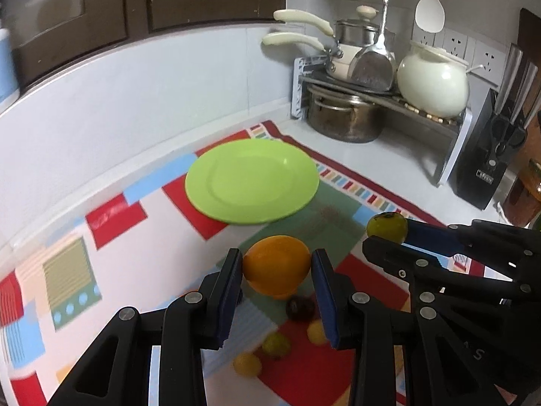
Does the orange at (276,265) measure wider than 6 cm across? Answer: no
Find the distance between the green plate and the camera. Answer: 38.3 cm
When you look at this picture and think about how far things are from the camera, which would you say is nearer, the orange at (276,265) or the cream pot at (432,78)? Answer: the orange
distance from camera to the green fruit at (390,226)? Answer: 14.4 cm
